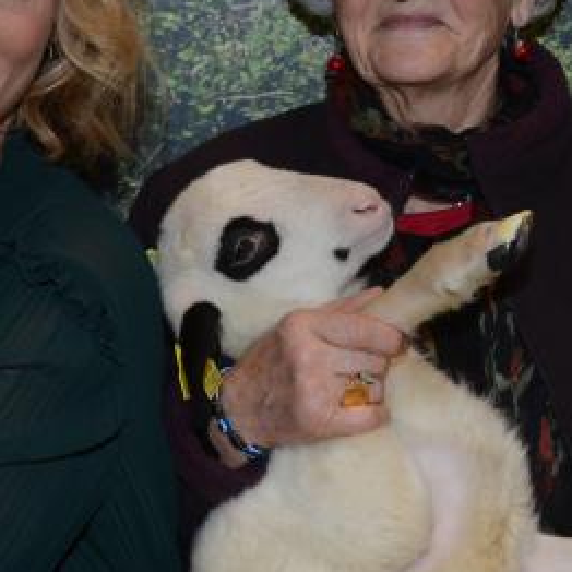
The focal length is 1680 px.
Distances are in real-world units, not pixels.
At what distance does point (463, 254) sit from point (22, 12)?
3.21 ft

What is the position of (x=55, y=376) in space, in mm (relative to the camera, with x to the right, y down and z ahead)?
(-358, 142, 2657)

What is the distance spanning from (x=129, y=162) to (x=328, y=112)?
741 mm

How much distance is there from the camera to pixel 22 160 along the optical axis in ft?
10.1

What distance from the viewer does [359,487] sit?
262cm

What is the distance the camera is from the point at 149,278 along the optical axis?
9.59 feet

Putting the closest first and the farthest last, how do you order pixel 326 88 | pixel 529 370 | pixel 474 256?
pixel 474 256
pixel 529 370
pixel 326 88

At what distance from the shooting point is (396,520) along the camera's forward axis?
8.56 ft

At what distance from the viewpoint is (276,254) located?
112 inches

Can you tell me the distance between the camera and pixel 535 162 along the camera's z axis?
10.7 feet

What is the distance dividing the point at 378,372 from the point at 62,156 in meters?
0.91

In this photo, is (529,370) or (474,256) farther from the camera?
(529,370)

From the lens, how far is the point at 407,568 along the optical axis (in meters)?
2.70

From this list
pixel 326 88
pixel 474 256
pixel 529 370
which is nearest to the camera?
pixel 474 256

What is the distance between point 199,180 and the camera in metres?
2.96

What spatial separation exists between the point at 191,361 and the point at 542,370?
0.70 meters

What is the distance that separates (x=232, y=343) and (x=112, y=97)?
68 centimetres

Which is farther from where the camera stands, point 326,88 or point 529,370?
point 326,88

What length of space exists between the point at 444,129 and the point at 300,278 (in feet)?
2.08

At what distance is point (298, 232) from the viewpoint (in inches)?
112

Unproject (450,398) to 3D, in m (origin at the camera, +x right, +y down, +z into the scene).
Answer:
(0.28, 0.19, 2.85)

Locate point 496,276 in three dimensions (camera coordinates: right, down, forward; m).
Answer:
(0.32, -0.02, 2.57)

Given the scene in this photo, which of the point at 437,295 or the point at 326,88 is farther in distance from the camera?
the point at 326,88
